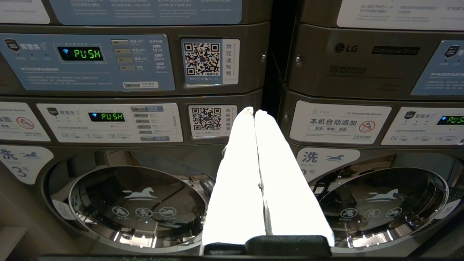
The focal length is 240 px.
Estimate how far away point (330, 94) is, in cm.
46.5
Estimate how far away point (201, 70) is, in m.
0.433
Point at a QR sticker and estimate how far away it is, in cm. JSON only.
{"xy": [202, 53], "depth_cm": 41.2}
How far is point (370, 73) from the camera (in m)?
0.430
